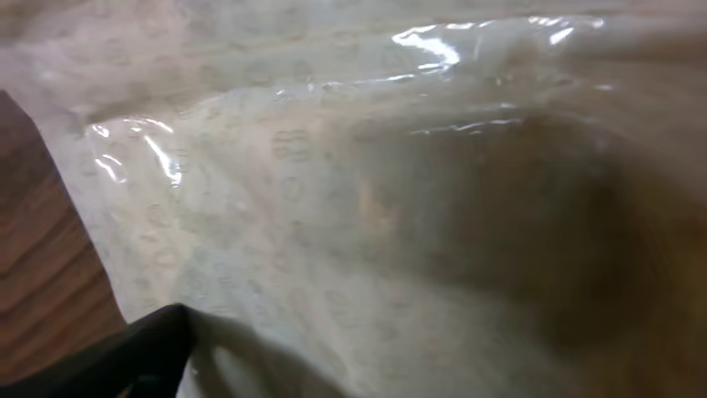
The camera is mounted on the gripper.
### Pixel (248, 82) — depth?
Around 7.4 centimetres.

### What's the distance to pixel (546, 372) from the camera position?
That's 6.7 centimetres.

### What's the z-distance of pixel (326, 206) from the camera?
7.0 centimetres or so.

